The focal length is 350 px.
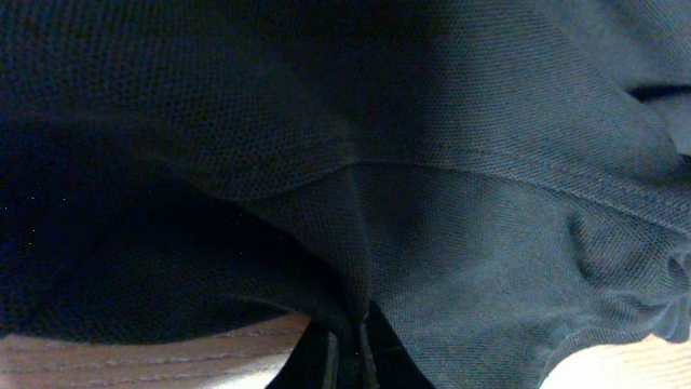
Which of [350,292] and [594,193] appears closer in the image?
[350,292]

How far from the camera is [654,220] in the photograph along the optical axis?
0.144 metres

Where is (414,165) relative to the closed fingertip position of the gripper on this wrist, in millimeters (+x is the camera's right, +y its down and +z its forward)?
(22, -43, 15)

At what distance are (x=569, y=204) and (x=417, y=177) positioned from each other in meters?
0.067

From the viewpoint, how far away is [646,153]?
0.140 meters

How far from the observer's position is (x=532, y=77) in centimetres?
11.4

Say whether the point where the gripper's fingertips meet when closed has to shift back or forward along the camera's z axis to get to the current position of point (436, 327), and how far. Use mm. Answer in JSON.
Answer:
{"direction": "forward", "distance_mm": 35}

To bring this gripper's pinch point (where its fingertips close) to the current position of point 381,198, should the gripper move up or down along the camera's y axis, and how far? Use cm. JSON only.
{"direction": "up", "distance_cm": 3.3}

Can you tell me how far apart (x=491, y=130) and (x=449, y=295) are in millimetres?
59

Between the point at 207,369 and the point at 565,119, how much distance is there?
0.146m

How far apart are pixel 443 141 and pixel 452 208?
2.2 cm

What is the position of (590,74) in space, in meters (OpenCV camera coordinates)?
(0.086, -0.043, 0.124)

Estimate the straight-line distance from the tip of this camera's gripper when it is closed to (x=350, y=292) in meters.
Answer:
0.007

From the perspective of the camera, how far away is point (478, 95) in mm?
108

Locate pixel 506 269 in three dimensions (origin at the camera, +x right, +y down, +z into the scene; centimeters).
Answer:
(5.9, 2.8, 13.0)

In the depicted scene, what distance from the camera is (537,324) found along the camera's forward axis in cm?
14.6

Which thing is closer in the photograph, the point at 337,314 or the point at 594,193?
the point at 337,314

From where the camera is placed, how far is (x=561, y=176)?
128 mm

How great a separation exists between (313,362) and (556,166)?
11.1 centimetres

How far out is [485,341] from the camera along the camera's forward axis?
0.140 m

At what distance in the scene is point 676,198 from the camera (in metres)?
0.145

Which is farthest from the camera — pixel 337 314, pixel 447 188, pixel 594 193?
pixel 594 193

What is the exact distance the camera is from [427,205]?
0.114m

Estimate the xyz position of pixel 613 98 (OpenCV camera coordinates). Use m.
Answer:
(0.099, -0.036, 0.129)

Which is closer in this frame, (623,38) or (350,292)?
(350,292)

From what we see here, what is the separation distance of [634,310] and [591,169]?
7.8 centimetres

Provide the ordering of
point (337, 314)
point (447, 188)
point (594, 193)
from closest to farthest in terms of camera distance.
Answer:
point (337, 314), point (447, 188), point (594, 193)
